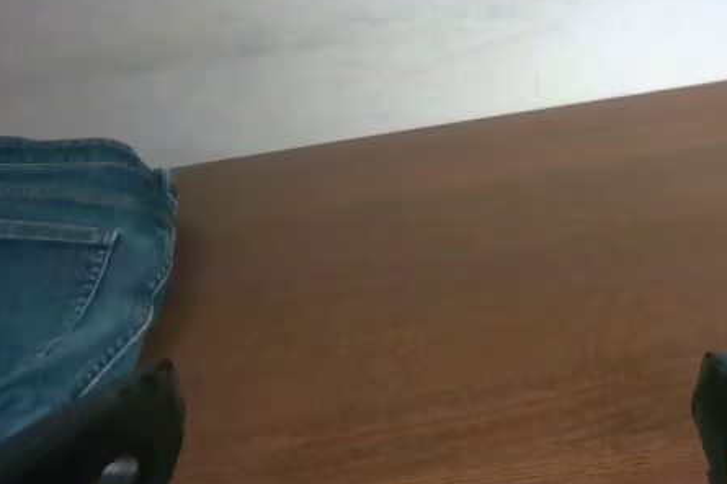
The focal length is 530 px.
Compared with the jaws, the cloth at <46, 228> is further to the left in the image.
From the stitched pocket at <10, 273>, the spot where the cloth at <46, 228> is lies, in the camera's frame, 0.6 centimetres to the right, 3.0 centimetres up and 2.5 centimetres forward.
